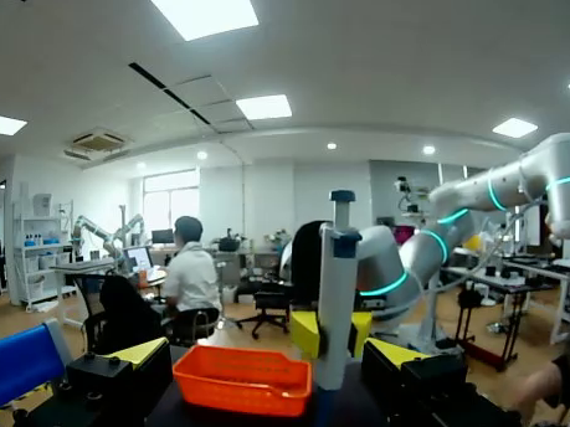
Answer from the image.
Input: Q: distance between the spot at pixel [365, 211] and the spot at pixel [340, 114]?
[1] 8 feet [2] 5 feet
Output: 1
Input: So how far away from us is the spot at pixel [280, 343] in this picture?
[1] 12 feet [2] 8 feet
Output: 2
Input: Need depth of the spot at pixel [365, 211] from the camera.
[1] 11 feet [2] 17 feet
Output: 2
